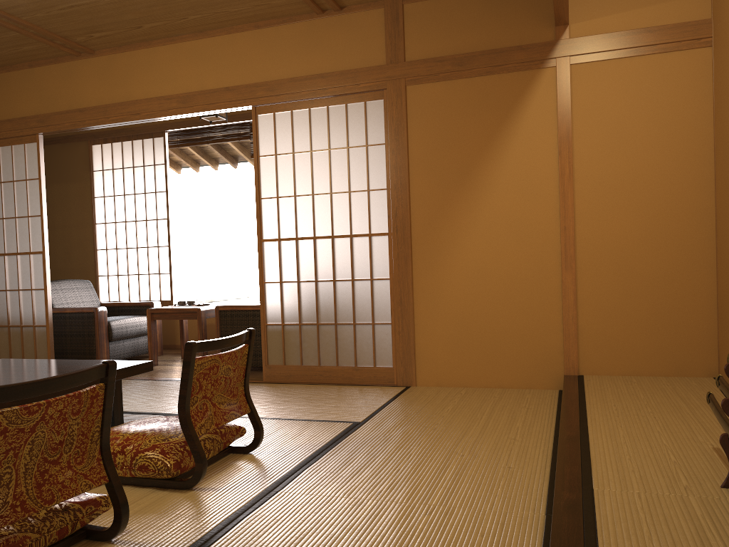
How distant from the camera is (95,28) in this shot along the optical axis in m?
4.36

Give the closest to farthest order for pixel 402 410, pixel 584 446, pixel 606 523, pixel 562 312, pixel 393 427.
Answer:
1. pixel 606 523
2. pixel 584 446
3. pixel 393 427
4. pixel 402 410
5. pixel 562 312

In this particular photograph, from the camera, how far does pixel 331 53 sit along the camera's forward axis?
4.20 m

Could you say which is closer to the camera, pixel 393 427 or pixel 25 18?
pixel 393 427

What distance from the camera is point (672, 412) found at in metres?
2.81

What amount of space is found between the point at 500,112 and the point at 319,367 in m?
2.04

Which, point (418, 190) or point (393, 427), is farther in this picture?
point (418, 190)

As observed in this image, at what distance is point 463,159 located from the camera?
13.0 ft

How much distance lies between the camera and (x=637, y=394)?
3.21 m

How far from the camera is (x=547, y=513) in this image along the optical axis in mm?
1979

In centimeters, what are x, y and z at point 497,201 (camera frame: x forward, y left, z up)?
(390, -82, 52)

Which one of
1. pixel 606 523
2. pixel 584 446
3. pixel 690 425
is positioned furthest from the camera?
pixel 690 425

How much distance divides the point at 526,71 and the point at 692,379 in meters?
2.02

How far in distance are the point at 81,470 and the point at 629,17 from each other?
11.8 feet

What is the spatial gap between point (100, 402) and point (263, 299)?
8.59 feet

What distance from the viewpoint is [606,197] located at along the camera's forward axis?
3.70m

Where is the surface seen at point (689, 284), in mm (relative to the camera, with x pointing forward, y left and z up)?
(3580, -1843, 9)

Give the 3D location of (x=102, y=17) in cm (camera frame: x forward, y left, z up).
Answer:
(417, 173, 178)

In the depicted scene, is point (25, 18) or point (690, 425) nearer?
point (690, 425)

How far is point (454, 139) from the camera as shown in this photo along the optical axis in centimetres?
397

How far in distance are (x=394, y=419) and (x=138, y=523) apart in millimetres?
1520

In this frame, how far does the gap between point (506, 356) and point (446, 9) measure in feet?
7.21

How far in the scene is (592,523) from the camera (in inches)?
65.7
